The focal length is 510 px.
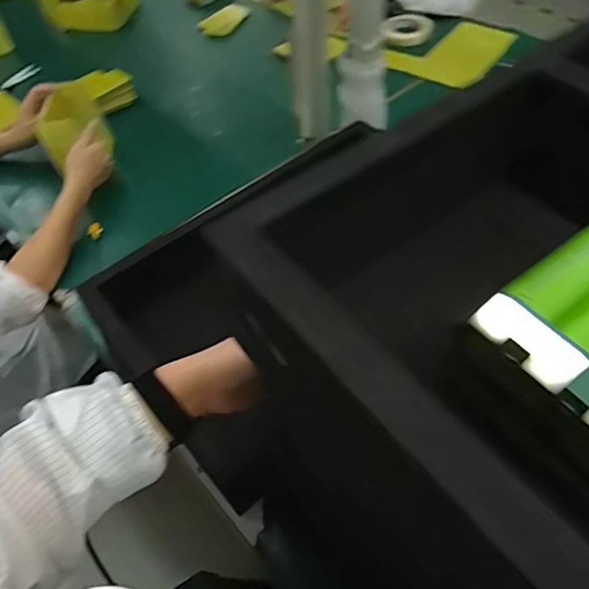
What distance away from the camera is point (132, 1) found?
61.52 inches

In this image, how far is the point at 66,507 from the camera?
0.364 meters

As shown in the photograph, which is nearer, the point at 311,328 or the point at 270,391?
the point at 311,328

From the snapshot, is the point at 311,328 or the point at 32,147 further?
the point at 32,147

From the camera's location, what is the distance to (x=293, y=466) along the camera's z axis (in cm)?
63.9

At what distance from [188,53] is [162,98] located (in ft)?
0.762

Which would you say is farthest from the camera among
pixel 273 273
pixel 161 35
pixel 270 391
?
pixel 161 35

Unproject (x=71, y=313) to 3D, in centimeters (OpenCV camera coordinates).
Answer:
(-36.3, 3.0, 83.5)

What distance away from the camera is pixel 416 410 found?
21.4 centimetres

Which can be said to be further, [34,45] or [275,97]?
[34,45]

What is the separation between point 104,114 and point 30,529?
106.9 centimetres

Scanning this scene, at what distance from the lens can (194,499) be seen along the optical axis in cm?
60.7

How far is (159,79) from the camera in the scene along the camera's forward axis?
4.270 feet

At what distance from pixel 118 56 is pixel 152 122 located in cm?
28.0

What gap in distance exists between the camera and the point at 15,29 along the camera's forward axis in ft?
5.049

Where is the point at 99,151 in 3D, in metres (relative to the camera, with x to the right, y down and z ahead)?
(-0.371, -0.272, 0.976)

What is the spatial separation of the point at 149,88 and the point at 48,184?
365 mm

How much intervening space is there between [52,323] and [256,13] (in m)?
1.033

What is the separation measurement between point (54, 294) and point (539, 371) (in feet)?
2.623

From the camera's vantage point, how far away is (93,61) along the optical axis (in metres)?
1.385

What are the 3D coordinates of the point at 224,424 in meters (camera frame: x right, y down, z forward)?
(-0.065, 0.120, 0.474)

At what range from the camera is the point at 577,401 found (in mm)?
244

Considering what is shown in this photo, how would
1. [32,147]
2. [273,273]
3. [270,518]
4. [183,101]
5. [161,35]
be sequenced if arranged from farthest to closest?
1. [161,35]
2. [183,101]
3. [32,147]
4. [270,518]
5. [273,273]
